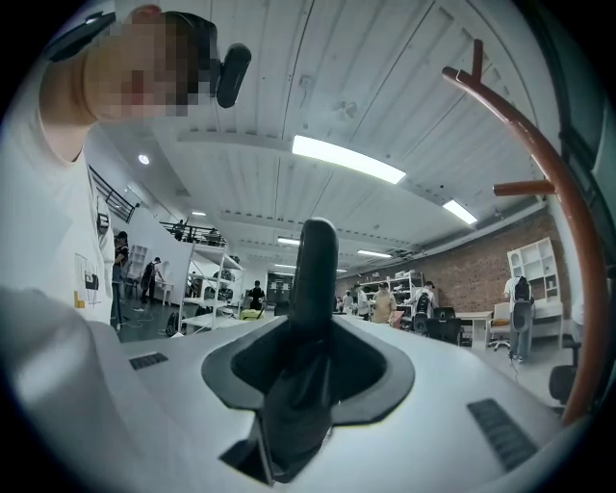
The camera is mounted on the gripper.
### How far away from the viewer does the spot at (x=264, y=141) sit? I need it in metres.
1.399 metres

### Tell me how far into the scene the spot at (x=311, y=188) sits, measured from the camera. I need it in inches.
89.6 inches

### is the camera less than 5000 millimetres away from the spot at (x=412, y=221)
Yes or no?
Yes

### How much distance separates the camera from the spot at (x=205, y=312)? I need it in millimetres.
3124 millimetres

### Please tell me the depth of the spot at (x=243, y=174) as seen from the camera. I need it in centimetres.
200.9 centimetres

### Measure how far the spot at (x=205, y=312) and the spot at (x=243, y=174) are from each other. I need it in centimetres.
349.5 centimetres

